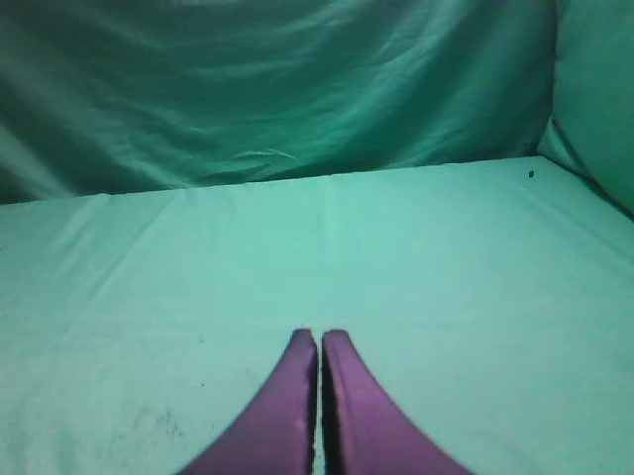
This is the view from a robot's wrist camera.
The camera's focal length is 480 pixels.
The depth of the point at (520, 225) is 51.0 cm.
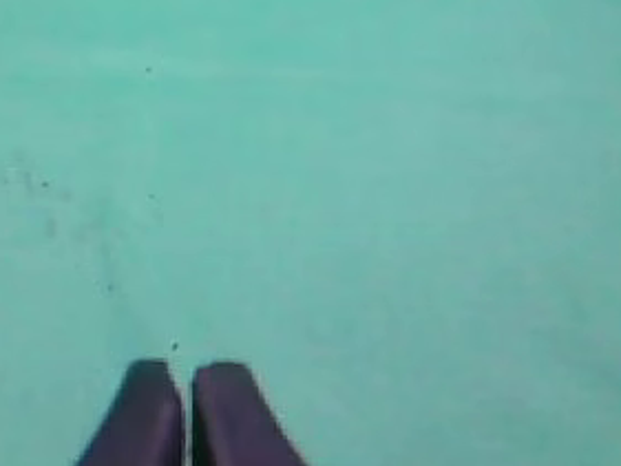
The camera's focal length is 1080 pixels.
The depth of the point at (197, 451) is 9.7 cm.
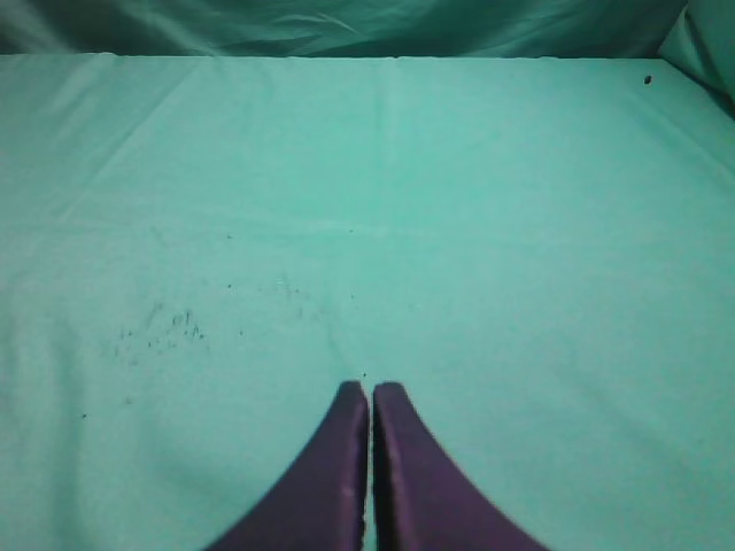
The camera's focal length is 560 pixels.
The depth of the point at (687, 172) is 43.4 cm.
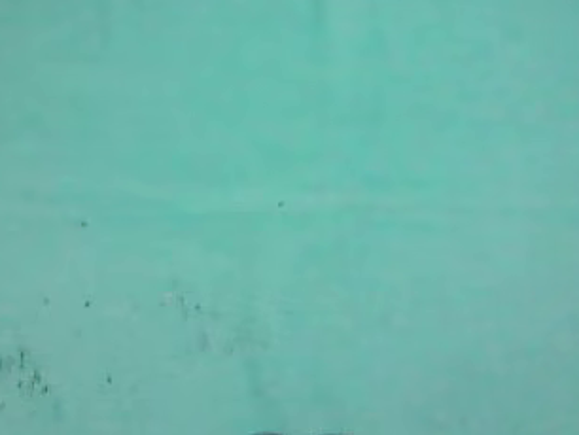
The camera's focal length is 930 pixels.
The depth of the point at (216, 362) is 32.4 cm.
